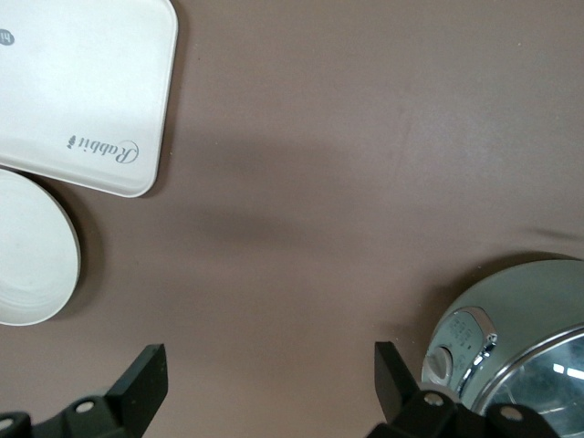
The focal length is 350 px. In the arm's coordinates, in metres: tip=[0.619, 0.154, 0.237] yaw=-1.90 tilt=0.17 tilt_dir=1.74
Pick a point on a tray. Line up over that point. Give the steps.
Tray: pixel (74, 91)
Going straight down, the gripper lands at: (313, 232)
Error right in the image: about -0.268 m
Error up in the image: about 0.160 m
Image right, in the arm's axes = (cos(yaw), sin(yaw)) = (cos(-1.90), sin(-1.90)) = (-0.323, -0.946)
Image up, in the arm's axes = (-sin(yaw), cos(yaw)) = (0.946, -0.323)
Move = error right * image right + error up * image up = -0.268 * (-0.323, -0.946) + 0.160 * (0.946, -0.323) = (0.238, 0.202) m
New position = tip + move = (0.619, 0.154) + (0.238, 0.202) = (0.857, 0.356) m
Distance to move = sqrt(0.238^2 + 0.202^2) = 0.312 m
Already lined up (within 0.02 m)? 0.312 >= 0.02, so no
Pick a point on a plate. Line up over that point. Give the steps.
Plate: pixel (32, 247)
Going straight down, the gripper lands at: (313, 232)
Error right in the image: about -0.352 m
Error up in the image: about -0.024 m
Image right, in the arm's axes = (cos(yaw), sin(yaw)) = (cos(-1.90), sin(-1.90)) = (-0.323, -0.946)
Image up, in the arm's axes = (-sin(yaw), cos(yaw)) = (0.946, -0.323)
Move = error right * image right + error up * image up = -0.352 * (-0.323, -0.946) + (-0.024) * (0.946, -0.323) = (0.091, 0.341) m
New position = tip + move = (0.619, 0.154) + (0.091, 0.341) = (0.710, 0.495) m
Distance to move = sqrt(0.091^2 + 0.341^2) = 0.353 m
Already lined up (within 0.02 m)? 0.353 >= 0.02, so no
